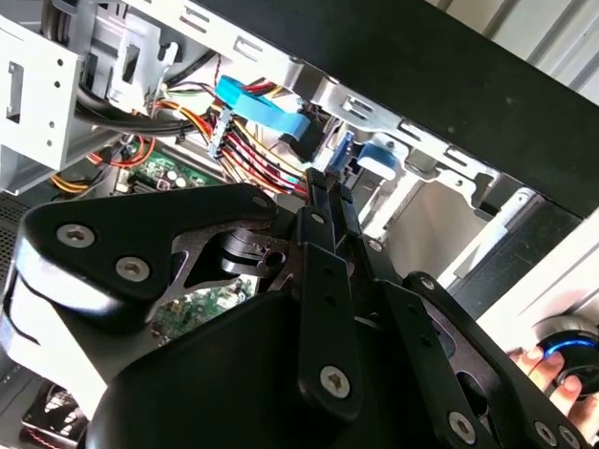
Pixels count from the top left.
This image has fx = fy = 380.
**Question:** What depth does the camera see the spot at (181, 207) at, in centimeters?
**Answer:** 9.2

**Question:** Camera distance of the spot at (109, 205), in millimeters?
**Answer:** 81

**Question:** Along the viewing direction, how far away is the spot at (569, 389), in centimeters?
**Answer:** 34.1

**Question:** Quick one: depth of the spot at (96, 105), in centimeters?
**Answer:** 22.3

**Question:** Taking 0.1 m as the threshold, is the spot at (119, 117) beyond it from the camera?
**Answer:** Yes

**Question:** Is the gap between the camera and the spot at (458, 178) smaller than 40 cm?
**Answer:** Yes

